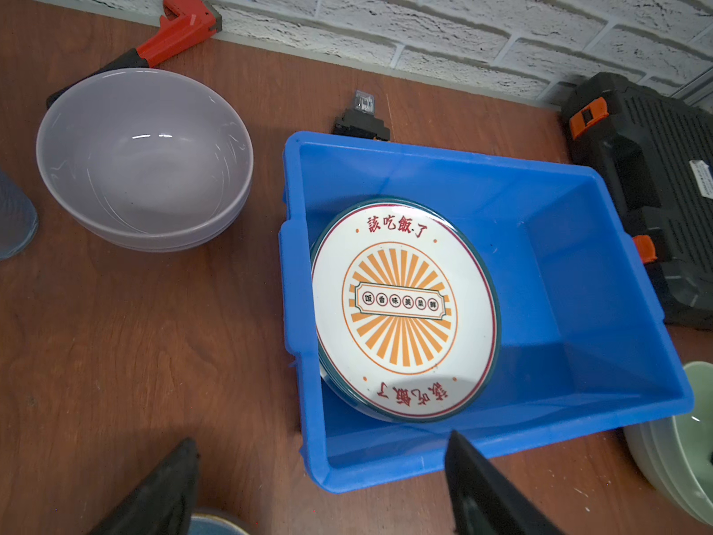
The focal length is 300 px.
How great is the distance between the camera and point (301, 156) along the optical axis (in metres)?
0.257

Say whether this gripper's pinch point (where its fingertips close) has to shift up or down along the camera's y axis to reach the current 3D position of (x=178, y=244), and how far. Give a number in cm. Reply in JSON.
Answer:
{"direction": "up", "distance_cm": 7.1}

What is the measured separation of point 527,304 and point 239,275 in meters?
0.352

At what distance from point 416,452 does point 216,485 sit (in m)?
0.161

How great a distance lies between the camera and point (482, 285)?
33.1 centimetres

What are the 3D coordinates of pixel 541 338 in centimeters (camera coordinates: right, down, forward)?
(22.3, 8.2, 39.2)

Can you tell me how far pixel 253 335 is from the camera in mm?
273

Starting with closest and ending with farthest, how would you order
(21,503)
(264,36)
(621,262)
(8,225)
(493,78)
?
(21,503), (8,225), (621,262), (264,36), (493,78)

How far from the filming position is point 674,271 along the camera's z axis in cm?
41.2

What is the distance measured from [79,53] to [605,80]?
2.369 ft

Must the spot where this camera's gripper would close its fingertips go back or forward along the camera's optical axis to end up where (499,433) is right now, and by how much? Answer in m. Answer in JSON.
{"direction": "forward", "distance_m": 0.135}

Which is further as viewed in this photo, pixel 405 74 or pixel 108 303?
pixel 405 74

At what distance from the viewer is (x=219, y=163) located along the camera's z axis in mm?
294

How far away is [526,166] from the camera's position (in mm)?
342

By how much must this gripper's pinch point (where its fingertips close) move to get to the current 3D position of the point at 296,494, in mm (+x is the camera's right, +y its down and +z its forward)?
(-40, 125, 152)

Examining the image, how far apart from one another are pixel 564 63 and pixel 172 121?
0.634 meters

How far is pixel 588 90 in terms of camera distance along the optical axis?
0.542 m

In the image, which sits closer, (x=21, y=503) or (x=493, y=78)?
(x=21, y=503)

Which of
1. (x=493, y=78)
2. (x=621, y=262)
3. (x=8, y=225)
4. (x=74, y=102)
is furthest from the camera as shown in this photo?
(x=493, y=78)

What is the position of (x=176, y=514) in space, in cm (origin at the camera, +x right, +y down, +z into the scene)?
(-4.8, 6.1, 7.2)

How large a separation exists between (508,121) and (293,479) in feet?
1.890

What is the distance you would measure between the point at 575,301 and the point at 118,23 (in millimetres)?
624

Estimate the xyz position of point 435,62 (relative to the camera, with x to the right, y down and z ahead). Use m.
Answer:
(0.124, -0.311, 0.519)

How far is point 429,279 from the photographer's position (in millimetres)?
325

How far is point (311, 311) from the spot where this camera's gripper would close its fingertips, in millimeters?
112

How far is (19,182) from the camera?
24.3 centimetres
